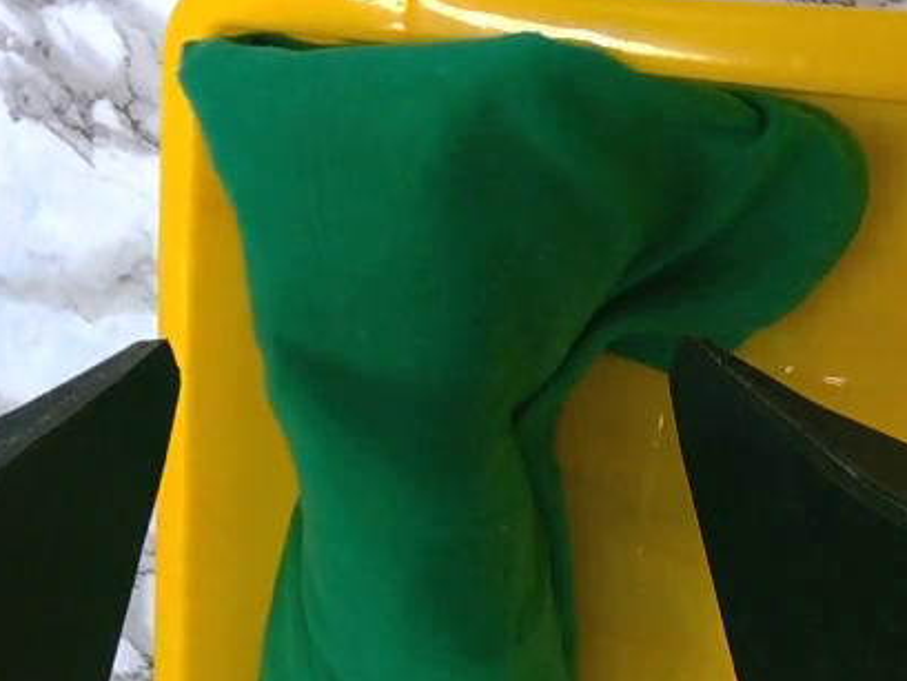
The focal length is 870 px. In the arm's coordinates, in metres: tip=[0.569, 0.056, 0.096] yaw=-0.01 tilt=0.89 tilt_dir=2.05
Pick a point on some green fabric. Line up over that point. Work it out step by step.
Green fabric: at (473, 218)
Going straight down, the gripper lands at: (420, 361)
Error right in the image ≈ 0.014 m
Error up in the image ≈ 0.025 m
Image right, in the arm's axes = (cos(yaw), sin(yaw)) = (cos(-0.01), sin(-0.01)) = (1.000, -0.010)
Image up, in the arm's axes = (-sin(yaw), cos(yaw)) = (0.010, 1.000)
Move = error right × image right + error up × image up = 0.014 × (1.000, -0.010) + 0.025 × (0.010, 1.000) = (0.014, 0.025) m
Goal = tip + move = (0.569, 0.056) + (0.014, 0.025) = (0.583, 0.081) m
Distance to move = √(0.014² + 0.025²) = 0.029 m
Lined up already (within 0.02 m)? 0.029 ≥ 0.02, so no
